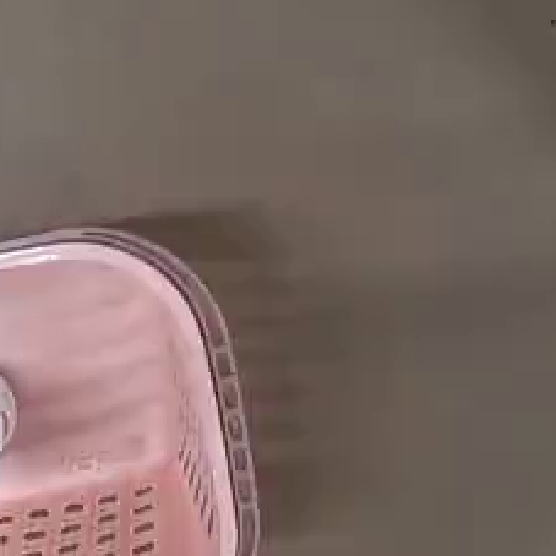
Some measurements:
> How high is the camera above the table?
It's 581mm up.
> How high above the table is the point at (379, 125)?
It's 0mm up.
